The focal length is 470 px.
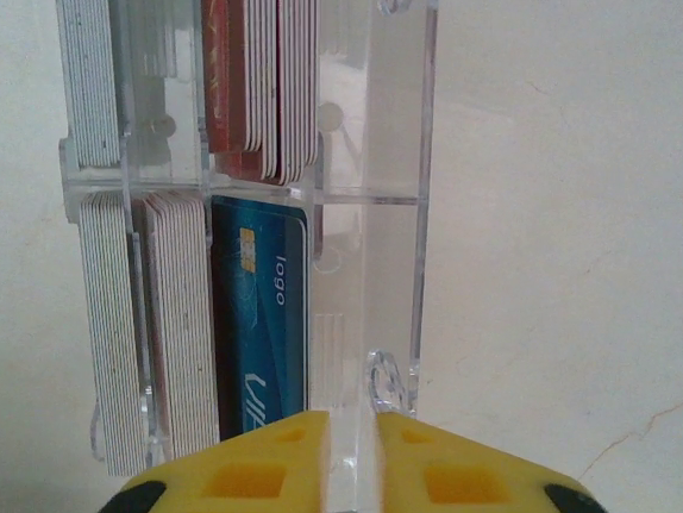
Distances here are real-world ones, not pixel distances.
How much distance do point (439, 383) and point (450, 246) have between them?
0.06 metres

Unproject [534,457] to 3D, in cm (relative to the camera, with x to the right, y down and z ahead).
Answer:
(9.6, 9.9, 22.6)

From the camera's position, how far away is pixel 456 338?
20.7cm

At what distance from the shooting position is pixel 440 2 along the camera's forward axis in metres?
0.18

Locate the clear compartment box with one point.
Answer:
[383, 194]

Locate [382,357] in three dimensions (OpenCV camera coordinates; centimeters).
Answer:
(1.7, 4.1, 19.0)

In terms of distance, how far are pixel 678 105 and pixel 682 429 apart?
162mm

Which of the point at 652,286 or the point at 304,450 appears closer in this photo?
the point at 304,450

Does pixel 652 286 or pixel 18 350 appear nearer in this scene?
pixel 18 350

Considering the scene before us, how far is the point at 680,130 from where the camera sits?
8.02 inches

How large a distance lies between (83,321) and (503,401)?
0.611ft

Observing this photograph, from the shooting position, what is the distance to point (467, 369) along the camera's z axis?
0.692ft

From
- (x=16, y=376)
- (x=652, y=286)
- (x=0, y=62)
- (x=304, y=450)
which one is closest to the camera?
(x=304, y=450)

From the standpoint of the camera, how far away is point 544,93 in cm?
19.2

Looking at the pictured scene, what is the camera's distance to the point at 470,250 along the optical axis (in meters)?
0.20

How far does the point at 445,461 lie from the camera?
7.0cm

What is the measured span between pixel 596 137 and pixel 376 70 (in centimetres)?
10.0

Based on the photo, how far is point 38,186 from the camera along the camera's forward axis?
17.2cm
